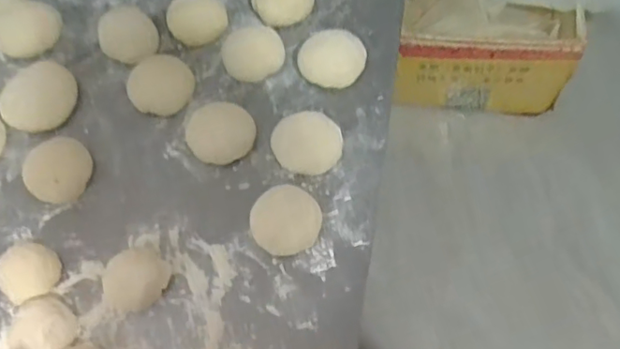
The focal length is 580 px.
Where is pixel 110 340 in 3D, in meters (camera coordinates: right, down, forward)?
(-0.179, 0.149, 0.515)

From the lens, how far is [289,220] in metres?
0.533

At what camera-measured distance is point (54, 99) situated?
61.2 centimetres

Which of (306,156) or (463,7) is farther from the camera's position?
(463,7)

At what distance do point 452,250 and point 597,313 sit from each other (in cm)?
34.7

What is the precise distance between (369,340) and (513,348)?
1.032 ft

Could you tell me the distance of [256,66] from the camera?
2.045 ft

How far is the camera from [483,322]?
127.8cm

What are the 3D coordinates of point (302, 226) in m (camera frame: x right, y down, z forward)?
(-0.007, 0.048, 0.536)

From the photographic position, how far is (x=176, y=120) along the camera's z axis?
61.3 centimetres

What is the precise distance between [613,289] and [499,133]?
1.513 ft

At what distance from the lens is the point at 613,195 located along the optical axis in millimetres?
1530

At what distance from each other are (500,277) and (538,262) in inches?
6.30

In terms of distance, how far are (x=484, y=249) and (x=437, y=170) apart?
0.264 meters

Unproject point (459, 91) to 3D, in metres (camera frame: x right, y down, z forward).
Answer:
(0.370, -0.205, 1.441)

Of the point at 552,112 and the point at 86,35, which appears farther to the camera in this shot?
the point at 552,112

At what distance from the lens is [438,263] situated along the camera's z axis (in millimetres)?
1315

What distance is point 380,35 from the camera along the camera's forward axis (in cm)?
65.6

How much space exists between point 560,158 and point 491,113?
21.7 centimetres

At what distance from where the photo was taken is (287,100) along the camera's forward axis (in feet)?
2.042

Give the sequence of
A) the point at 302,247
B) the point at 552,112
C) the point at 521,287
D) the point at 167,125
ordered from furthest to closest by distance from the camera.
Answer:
the point at 552,112, the point at 521,287, the point at 167,125, the point at 302,247

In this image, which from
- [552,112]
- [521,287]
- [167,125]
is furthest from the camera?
[552,112]
